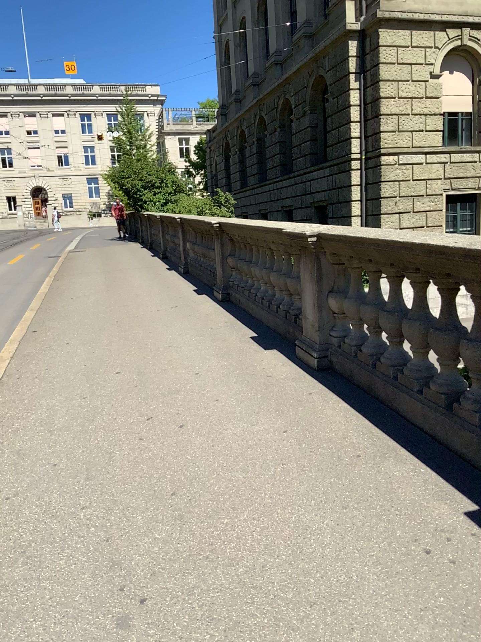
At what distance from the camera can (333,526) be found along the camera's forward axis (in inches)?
86.7

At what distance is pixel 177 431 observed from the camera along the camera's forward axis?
10.7 feet

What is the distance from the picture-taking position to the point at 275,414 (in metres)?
3.39

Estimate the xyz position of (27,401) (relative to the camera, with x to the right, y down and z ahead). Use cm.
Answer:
(-160, 61, 400)

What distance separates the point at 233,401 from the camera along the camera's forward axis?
3656 millimetres

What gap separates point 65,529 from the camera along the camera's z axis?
2352mm

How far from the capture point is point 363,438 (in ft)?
9.59

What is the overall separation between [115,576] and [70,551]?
28 cm

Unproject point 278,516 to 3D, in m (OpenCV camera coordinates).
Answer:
(0.16, 0.85, 2.31)

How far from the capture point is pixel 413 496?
7.73ft

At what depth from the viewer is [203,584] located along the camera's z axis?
194 cm

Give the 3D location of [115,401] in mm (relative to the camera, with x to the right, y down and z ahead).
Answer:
(-904, 588, 3826)

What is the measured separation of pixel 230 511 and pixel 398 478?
80cm

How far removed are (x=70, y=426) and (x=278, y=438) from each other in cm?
139

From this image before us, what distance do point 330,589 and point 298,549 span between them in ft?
0.82

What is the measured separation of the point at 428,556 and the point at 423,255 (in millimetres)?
1382

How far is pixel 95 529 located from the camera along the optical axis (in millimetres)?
2328
